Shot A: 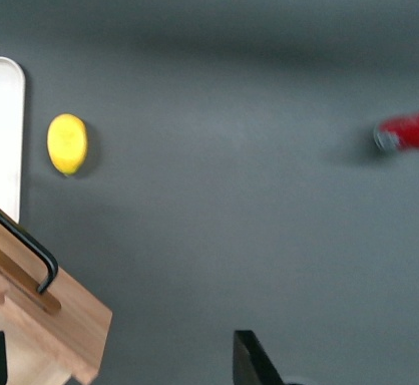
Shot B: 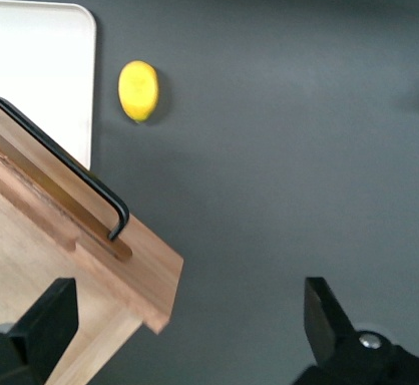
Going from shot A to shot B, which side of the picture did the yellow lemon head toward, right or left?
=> Right
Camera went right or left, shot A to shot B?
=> Left
